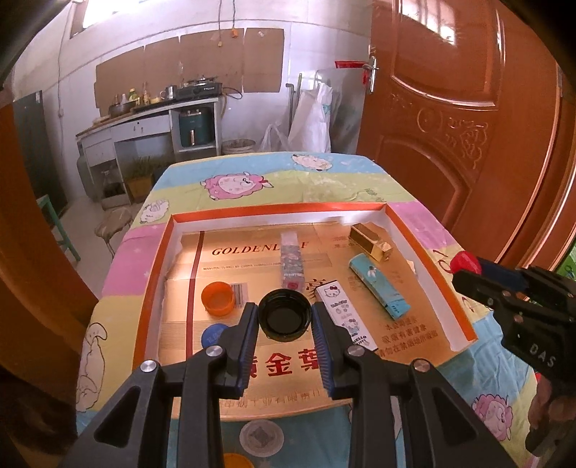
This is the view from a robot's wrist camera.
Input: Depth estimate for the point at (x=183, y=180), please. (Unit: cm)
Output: 40.1 cm
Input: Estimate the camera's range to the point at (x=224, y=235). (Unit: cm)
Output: 27.0 cm
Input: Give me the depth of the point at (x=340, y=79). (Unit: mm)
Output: 1338 mm
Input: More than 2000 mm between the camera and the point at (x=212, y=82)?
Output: no
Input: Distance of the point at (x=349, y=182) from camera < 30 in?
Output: yes
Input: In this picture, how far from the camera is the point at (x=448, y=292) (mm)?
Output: 186 mm
